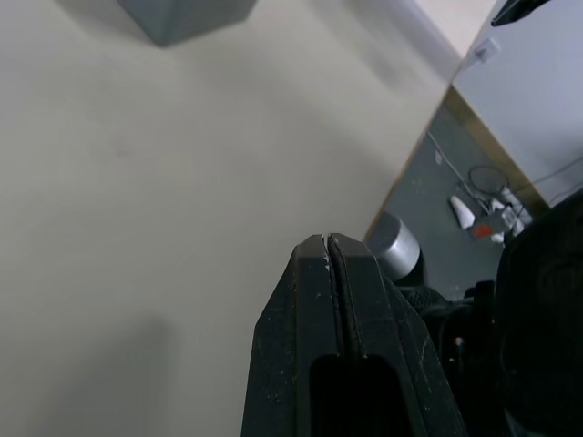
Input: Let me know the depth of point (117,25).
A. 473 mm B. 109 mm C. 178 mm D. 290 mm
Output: C
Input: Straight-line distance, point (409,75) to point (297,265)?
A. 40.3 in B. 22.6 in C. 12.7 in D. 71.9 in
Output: C
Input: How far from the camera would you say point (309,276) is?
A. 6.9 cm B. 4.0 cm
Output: A
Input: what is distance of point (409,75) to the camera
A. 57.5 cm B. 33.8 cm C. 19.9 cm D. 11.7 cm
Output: B
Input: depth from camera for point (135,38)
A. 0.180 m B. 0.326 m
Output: A
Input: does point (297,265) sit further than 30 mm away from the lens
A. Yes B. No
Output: A
